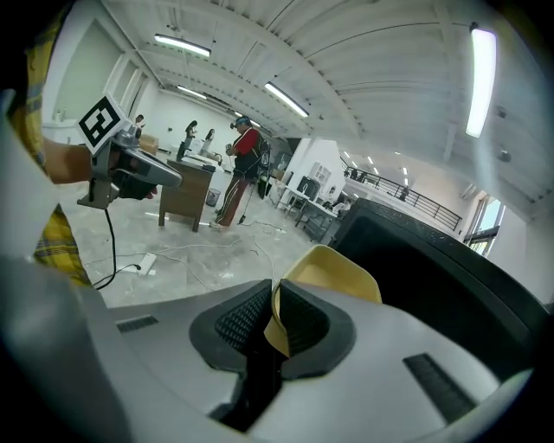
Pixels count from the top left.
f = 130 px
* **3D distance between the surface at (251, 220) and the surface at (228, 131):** 4.7 meters
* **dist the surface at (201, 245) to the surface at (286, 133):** 5.2 meters
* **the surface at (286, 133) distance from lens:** 4.8 meters
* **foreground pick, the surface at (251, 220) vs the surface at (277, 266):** the surface at (277, 266)
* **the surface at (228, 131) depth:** 4.8 meters
